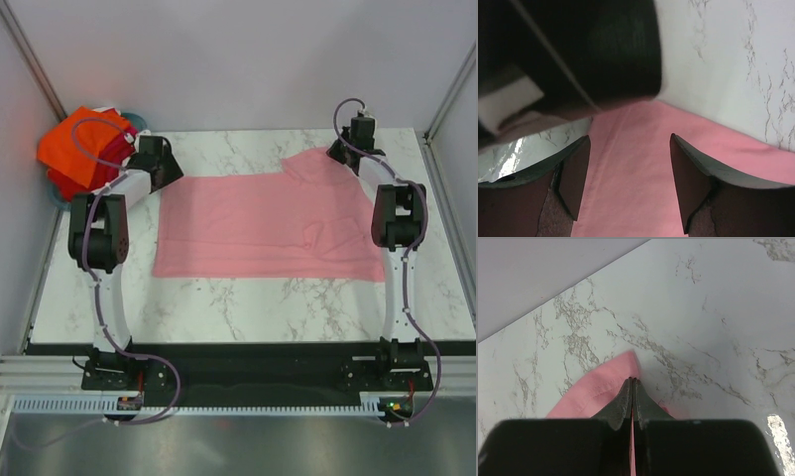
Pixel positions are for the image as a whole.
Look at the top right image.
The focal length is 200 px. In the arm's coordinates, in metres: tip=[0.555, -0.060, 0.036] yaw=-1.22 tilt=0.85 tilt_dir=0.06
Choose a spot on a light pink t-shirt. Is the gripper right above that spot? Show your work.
Light pink t-shirt: at (633, 198)
Where the gripper would land: (622, 136)
Gap right in the picture ≈ 0.010 m
Gap up in the picture ≈ -0.056 m
Picture right, in the arm's axes = (cos(yaw), sin(yaw)) = (cos(-1.22), sin(-1.22)) = (0.344, -0.939)
Picture up, in the arm's axes = (-sin(yaw), cos(yaw)) = (0.939, 0.344)
Move = gap right * picture right + gap up * picture up = 0.010 * (0.344, -0.939) + (-0.056) * (0.939, 0.344) = (-0.049, -0.029) m
New position = tip + move = (0.555, -0.060) + (-0.049, -0.029) = (0.506, -0.089) m
Length of the move = sqrt((-0.049)^2 + (-0.029)^2) = 0.057 m
Lined up (within 0.02 m)? 0.057 >= 0.02, so no
